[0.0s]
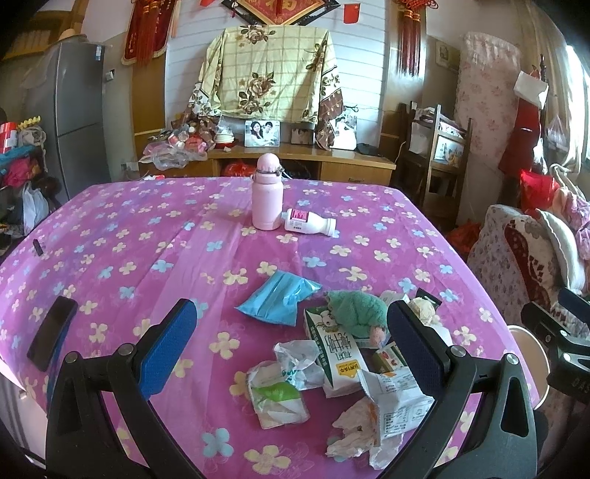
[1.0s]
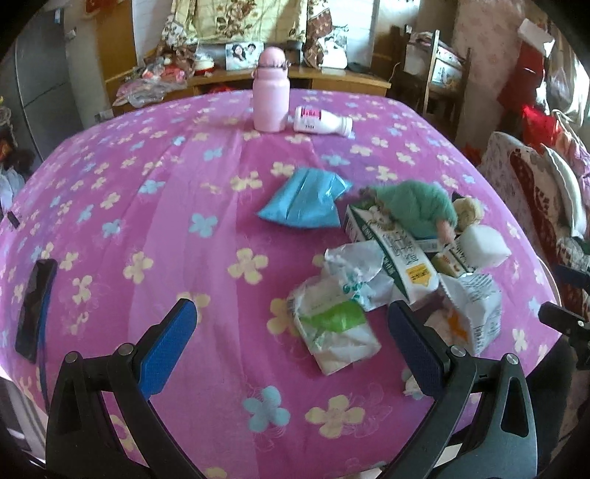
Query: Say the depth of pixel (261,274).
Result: Pixel (261,274) sits about 214 mm away.
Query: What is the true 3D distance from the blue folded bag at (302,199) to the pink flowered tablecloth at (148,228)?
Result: About 194 mm, straight-line.
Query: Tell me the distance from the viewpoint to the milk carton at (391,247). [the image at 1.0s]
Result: Estimated at 191 mm.
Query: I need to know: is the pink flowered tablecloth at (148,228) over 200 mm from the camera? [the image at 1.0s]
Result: yes
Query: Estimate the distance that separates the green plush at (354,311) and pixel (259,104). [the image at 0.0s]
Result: Just about 1571 mm.
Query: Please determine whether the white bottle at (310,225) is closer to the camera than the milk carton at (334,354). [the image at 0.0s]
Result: no
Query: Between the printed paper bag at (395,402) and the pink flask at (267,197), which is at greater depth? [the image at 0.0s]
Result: I think the pink flask.
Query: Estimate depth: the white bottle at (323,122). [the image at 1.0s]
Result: 374 mm, roughly.
